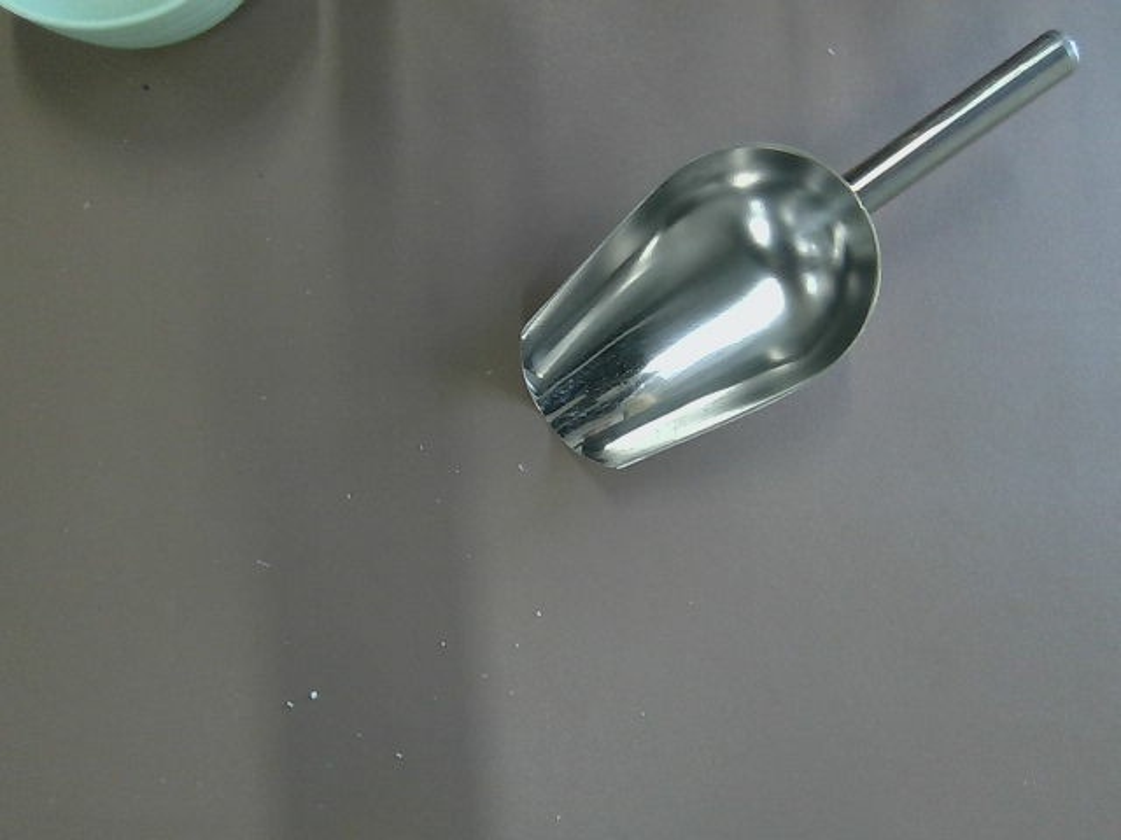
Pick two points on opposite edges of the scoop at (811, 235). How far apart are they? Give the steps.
True size ≈ 8.3 cm
Edges: (726, 149), (874, 298)
Size in the image = sqrt((874 - 726)^2 + (298 - 149)^2) = 210 px
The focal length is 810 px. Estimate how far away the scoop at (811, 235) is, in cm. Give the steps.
Depth = focal length * true size / size in the image = 810 * 8.3 / 210 = 32.0 cm
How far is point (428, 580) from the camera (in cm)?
34.7
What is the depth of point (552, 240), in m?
0.352
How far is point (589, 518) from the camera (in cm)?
34.7
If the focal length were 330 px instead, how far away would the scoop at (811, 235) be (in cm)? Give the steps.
Depth = focal length * true size / size in the image = 330 * 8.3 / 210 = 13.0 cm
